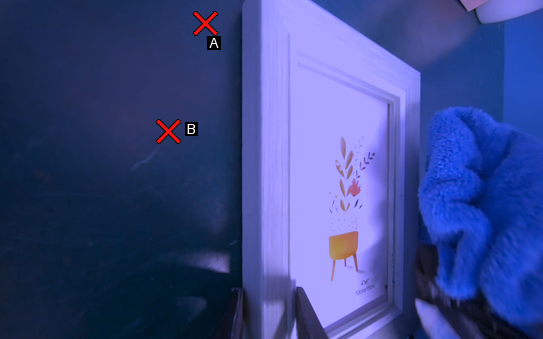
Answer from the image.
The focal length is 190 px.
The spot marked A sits 8.7 cm from the camera.
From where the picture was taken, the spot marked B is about 8.0 cm away.
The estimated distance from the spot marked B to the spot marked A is 5.1 cm.
